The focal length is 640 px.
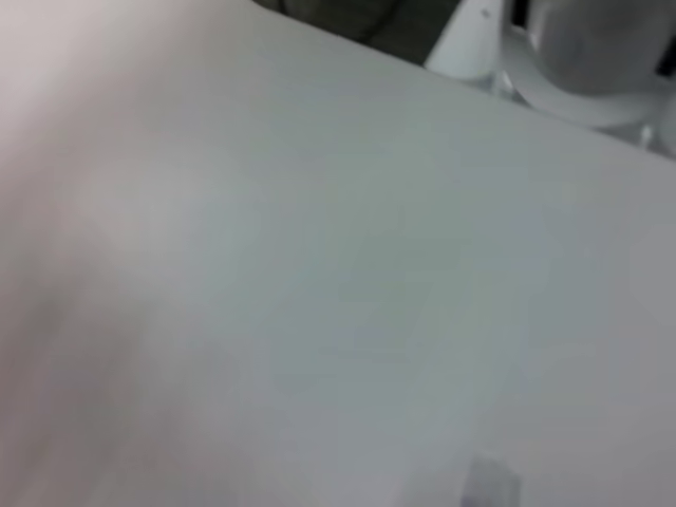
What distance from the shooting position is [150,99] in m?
0.33

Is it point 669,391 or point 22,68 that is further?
point 22,68

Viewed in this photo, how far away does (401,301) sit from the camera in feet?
0.91

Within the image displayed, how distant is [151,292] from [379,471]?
0.431 ft

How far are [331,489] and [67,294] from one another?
0.16m

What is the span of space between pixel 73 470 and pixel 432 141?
22.0 cm

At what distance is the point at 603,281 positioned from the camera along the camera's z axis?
0.885ft

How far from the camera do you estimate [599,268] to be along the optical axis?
271 millimetres

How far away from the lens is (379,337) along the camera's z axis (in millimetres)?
274

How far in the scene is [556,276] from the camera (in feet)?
0.89

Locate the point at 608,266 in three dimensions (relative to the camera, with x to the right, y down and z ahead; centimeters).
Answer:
(11.6, 0.4, 27.1)

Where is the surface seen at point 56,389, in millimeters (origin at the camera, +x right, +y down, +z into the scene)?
(-128, 62, 303)

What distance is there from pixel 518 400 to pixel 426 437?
0.04 metres

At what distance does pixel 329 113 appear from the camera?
1.024 feet

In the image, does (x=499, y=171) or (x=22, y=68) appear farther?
(x=22, y=68)

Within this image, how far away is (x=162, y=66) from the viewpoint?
0.34 m

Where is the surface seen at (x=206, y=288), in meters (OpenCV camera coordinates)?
(-0.057, 0.015, 0.295)

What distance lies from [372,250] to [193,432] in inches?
4.34

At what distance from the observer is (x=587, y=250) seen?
274 millimetres

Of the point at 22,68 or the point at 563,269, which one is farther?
the point at 22,68

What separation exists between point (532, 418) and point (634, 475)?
0.04 m
